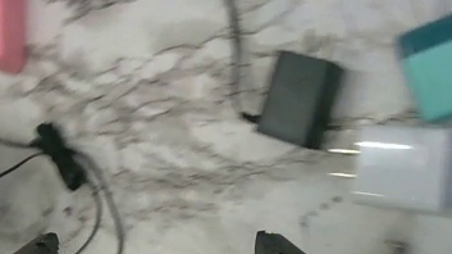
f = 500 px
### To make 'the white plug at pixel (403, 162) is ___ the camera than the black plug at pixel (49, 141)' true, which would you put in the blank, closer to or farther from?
Closer to.

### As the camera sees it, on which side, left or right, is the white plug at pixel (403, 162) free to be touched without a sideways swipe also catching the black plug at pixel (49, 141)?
Right.

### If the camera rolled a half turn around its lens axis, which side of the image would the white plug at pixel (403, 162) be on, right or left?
Left.

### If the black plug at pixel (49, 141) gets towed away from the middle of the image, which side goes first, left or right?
Left.

